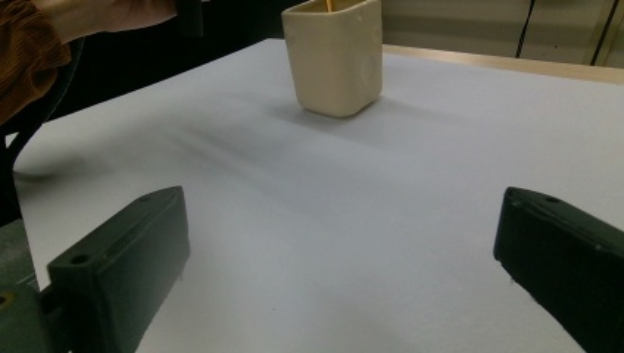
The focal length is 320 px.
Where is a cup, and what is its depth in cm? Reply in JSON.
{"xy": [331, 38], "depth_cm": 29.6}
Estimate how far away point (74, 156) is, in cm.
38.4
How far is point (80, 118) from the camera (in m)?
0.49
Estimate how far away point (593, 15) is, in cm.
108.9
